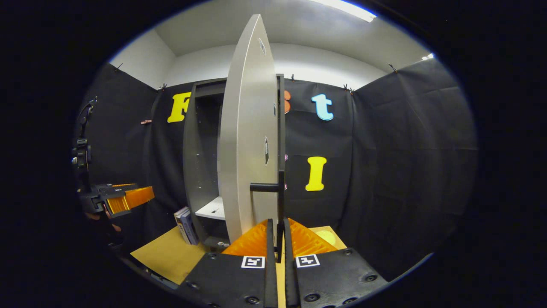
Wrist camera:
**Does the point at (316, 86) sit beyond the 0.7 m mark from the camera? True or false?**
true

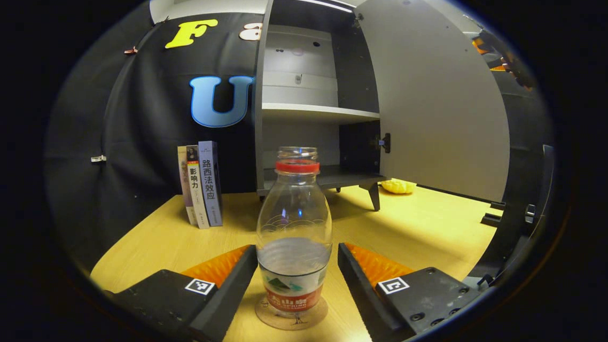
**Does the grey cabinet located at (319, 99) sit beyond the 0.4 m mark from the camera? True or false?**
true

